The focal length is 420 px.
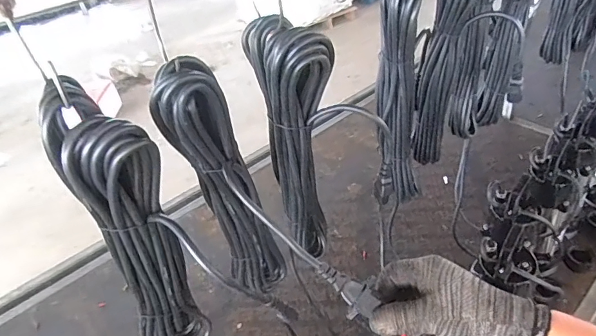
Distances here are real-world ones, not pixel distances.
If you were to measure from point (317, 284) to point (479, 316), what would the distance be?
25.67 inches

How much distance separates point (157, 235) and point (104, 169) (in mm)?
99

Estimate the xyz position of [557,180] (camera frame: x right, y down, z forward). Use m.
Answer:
(0.517, 0.026, 0.783)

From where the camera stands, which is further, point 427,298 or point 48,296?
point 48,296

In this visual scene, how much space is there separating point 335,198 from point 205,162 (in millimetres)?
824

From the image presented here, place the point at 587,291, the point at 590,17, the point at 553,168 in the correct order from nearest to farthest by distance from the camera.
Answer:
the point at 553,168 < the point at 587,291 < the point at 590,17

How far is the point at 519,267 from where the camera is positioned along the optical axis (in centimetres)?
62.0

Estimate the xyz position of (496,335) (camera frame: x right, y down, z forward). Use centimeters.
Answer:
(17.5, 14.7, 35.2)

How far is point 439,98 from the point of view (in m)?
0.66

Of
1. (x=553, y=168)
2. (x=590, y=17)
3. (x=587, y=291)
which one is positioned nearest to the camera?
(x=553, y=168)

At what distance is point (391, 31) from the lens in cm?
52.7

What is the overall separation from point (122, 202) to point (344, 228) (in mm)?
788

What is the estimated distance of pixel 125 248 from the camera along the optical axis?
0.41 m

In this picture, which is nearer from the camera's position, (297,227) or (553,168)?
(297,227)

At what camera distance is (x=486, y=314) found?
35.4cm

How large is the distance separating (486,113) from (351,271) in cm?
47.8

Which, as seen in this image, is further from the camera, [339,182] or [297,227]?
[339,182]

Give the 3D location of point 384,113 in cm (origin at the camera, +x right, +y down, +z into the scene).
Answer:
(13.0, -8.2, 61.1)

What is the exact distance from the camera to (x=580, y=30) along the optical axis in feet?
3.33

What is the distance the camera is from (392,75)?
571 millimetres

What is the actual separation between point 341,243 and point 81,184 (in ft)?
2.62

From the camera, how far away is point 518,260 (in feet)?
2.08

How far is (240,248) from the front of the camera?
0.52m
